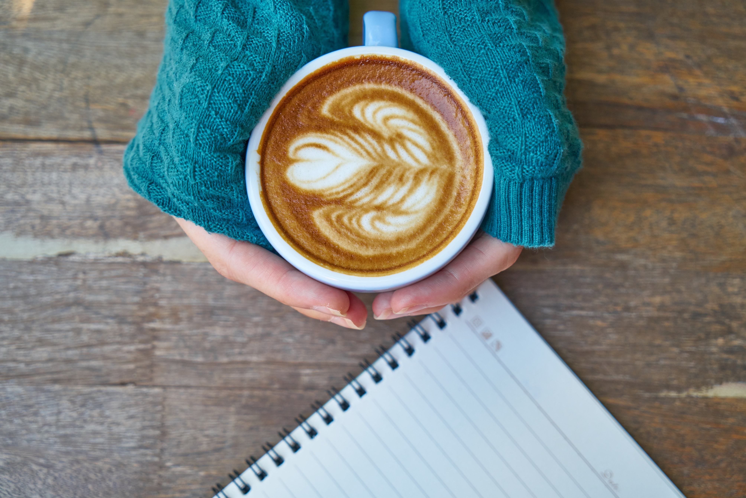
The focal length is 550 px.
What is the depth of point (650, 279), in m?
0.30
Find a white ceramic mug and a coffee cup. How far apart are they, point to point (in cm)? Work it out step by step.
White ceramic mug: at (384, 47), depth ≈ 24.2 cm
Coffee cup: at (368, 166), depth ≈ 23.9 cm
Offset in the image plane ≈ 5.3 cm
Depth offset = 24.2 - 23.9 = 0.3 cm
Distance = √(offset in the image plane² + depth offset²) = √(5.3² + 0.3²) = 5.3 cm
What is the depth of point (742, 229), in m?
0.30
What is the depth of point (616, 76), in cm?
30.9
